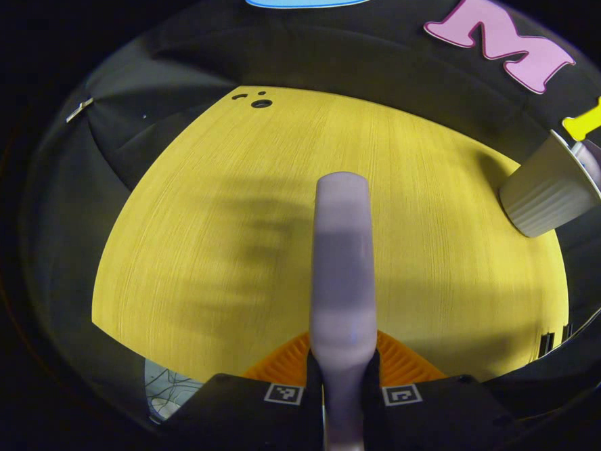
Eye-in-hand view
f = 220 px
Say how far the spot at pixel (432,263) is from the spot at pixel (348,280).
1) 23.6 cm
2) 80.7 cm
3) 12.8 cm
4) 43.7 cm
1) 23.6 cm

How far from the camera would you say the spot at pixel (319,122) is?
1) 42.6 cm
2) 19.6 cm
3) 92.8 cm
1) 42.6 cm

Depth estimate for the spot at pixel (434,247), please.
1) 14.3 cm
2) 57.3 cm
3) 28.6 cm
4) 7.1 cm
3) 28.6 cm

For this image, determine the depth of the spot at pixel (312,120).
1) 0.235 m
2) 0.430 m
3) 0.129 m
2) 0.430 m

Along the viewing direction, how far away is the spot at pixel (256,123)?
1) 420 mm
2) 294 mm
1) 420 mm

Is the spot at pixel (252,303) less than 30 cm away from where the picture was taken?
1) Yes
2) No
1) Yes

